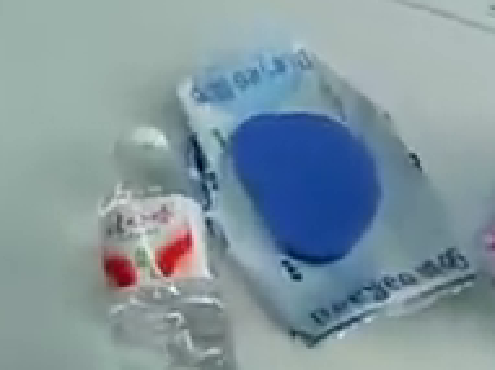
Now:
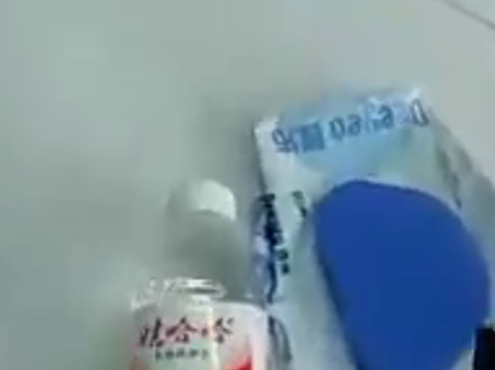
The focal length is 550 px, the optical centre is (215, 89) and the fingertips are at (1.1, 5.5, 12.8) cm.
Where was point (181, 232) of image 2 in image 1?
[126, 167]
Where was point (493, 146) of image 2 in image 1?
[372, 76]
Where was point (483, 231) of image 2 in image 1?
[366, 134]
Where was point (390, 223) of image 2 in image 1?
[291, 140]
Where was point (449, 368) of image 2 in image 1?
[355, 241]
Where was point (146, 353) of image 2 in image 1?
[113, 240]
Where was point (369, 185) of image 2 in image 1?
[271, 116]
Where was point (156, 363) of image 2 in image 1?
[122, 244]
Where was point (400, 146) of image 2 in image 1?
[292, 85]
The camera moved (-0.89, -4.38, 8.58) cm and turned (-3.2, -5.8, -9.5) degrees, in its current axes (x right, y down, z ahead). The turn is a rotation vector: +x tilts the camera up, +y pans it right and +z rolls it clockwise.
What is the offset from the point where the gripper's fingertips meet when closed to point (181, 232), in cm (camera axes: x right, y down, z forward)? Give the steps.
Match in image 1: (126, 167)
Lens distortion: small
With the camera's turn undone = (126, 167) rotated by (3.2, 5.8, 9.5) degrees = (174, 124)
Disparity in y = 124 - 232 = -108 px
Pixels from centre = 124 - 89 = 35 px
Depth = (focal length · move down - pixels from centre · move ahead) / disparity = (550 · (-4.38) - 35 · 8.58) / (-108) = (-2409 - 300.3) / (-108) = -2709.3 / (-108) = 25.1 cm
Right of the camera ≈ -1.6 cm
Down from the camera ≈ 6.7 cm
Offset = (right, down, depth) - fingertips = (-1.6, 6.7, 25.1) - (1.1, 5.5, 12.8) = (-2.7, 1.2, 12.3) cm
If I closed now, would that point be between the fingertips? no
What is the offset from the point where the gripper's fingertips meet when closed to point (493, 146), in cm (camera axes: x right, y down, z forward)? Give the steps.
Match in image 1: (372, 76)
Lens distortion: too large to triangulate
Depth ≈ 30.4 cm
Right of the camera ≈ 17.0 cm
Down from the camera ≈ 3.5 cm
Offset = (right, down, depth) - fingertips = (17.0, 3.5, 30.4) - (1.1, 5.5, 12.8) = (15.9, -2.0, 17.6) cm
If I closed now, would that point be between the fingertips? no
